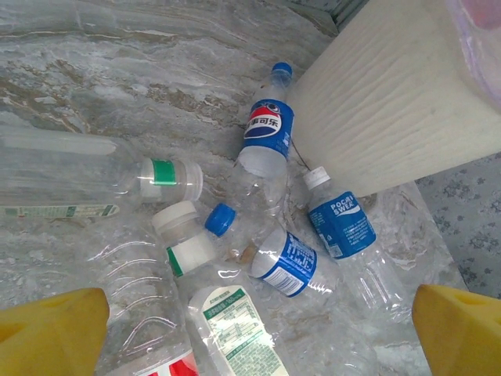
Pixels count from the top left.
In the gripper's forward direction, the gap from the tips to the blue-labelled bottle at [340, 221] measures 0.25 m.
For alignment with the blue-labelled bottle at [340, 221], the direction of travel is right.
